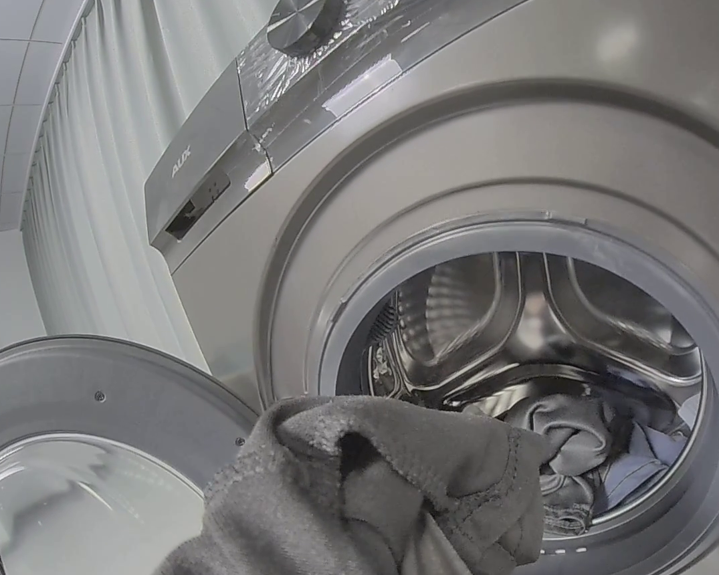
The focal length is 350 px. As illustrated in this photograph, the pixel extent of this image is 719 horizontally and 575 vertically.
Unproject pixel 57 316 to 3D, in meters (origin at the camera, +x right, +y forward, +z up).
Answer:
(-2.791, 2.609, -0.206)

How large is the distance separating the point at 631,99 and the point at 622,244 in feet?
0.243

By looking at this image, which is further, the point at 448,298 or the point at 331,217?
the point at 448,298

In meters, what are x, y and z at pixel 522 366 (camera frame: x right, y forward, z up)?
(0.237, 0.463, -0.112)

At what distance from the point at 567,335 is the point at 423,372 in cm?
23.8

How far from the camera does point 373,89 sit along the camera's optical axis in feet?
0.657

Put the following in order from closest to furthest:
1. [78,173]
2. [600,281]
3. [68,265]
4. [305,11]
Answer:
1. [305,11]
2. [600,281]
3. [78,173]
4. [68,265]

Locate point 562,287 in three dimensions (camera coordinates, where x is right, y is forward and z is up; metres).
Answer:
(0.264, 0.412, 0.004)

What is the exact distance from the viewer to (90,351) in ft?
0.840

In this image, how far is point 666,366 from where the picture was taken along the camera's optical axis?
1.177ft

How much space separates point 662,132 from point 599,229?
0.060m

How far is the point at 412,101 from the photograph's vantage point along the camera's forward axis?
0.629 feet

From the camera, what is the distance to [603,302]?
1.288ft

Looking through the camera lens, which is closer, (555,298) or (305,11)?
(305,11)

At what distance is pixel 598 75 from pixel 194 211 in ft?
1.109

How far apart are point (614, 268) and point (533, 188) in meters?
0.061

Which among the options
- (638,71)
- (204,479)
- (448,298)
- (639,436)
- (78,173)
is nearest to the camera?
(638,71)

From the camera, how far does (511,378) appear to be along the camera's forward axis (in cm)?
47.5

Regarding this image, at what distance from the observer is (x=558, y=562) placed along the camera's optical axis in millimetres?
227

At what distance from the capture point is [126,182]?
141.0 centimetres

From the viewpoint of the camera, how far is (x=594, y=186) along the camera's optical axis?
6.17 inches

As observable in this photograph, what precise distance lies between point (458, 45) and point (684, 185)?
0.140m

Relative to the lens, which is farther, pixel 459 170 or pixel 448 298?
pixel 448 298
